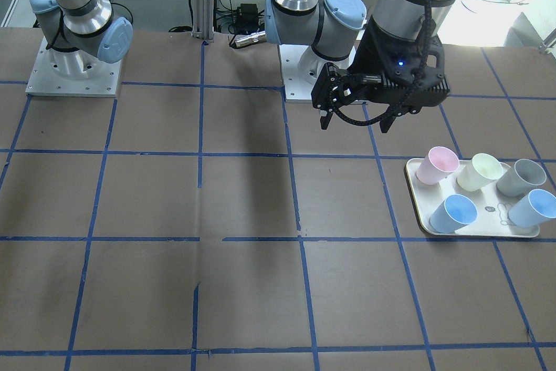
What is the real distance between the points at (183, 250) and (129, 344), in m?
0.221
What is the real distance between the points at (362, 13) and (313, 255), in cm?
62.1
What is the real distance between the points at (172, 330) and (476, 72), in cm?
119.7
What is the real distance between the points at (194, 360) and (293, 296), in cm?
24.4
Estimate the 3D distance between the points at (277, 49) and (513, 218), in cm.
80.0
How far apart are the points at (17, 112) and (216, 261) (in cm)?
69.4
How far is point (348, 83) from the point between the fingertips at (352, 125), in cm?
9.4
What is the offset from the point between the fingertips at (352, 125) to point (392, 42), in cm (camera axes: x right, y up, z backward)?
-1.0, 6.5, 15.9
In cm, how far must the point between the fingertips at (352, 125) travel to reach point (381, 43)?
17.2
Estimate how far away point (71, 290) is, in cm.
78.0
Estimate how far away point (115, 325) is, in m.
0.752
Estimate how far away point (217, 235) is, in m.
0.861
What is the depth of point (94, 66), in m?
1.061
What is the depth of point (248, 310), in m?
0.775
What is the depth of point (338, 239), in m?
0.868
